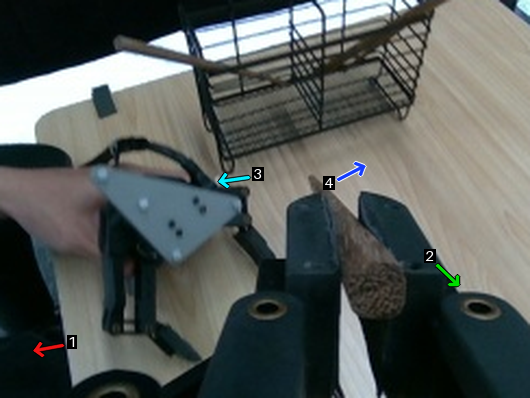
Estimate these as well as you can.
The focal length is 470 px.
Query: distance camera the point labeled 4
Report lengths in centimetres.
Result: 45.9cm
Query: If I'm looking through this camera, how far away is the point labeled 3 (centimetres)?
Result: 46.1cm
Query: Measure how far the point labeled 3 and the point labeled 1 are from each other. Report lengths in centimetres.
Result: 21.9cm
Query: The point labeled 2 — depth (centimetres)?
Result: 37.6cm
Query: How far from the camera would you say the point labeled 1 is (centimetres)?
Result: 42.3cm
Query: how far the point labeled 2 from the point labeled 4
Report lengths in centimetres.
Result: 14.5cm
